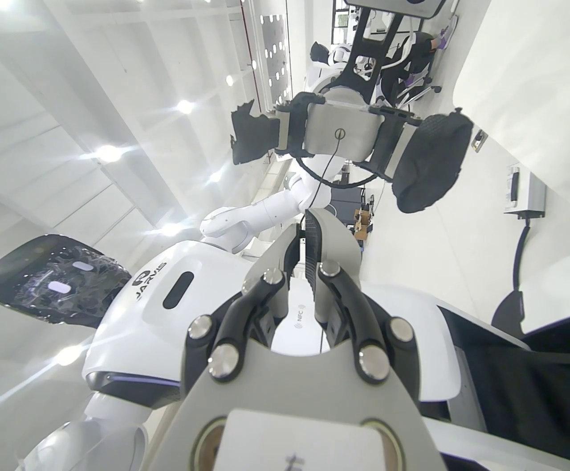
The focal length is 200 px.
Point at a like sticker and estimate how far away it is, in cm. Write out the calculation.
Location: (289, 446)
Edge pixels: (221, 440), (383, 440)
Span in the image = 383 − 221 = 162 px
Physical span ≈ 3.8 cm
Distance from the camera = focal length × physical span / span in the image = 200 × 3.8 / 162 = 4.7 cm
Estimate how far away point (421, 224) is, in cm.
206.5
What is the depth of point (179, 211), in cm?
457.1
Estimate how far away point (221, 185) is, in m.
5.427
